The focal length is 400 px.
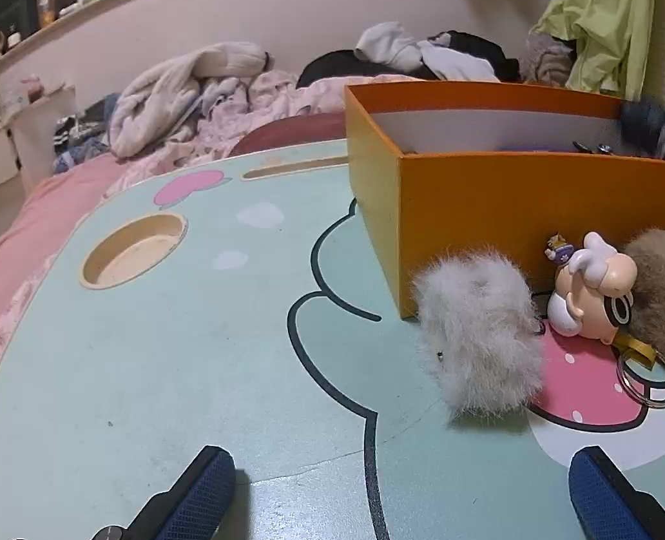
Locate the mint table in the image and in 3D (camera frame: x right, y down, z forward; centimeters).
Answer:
(146,381), at (-8.0, 4.3, 15.0)

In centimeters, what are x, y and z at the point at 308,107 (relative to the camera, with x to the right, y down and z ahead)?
(-4.4, -24.9, 57.3)

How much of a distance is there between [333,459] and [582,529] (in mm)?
81

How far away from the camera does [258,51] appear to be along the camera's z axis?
1.107 m

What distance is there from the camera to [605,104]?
0.740 ft

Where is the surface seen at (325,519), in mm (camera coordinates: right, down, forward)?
(-4, 70, 98)

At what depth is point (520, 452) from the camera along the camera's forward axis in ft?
0.343

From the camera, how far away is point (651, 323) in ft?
0.375

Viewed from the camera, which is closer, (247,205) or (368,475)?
(368,475)

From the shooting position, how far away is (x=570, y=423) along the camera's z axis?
109mm

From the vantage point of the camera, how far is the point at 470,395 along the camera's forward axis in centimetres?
10.7

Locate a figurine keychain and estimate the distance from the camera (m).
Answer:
(595, 292), 0.120 m

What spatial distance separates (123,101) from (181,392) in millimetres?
1189

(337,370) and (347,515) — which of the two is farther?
(337,370)

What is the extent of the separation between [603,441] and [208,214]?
249mm

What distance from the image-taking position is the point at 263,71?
3.932 ft

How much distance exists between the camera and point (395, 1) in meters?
1.119

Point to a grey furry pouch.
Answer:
(477, 342)

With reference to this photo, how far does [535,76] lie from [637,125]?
42.17 inches

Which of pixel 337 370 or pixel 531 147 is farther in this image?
pixel 531 147
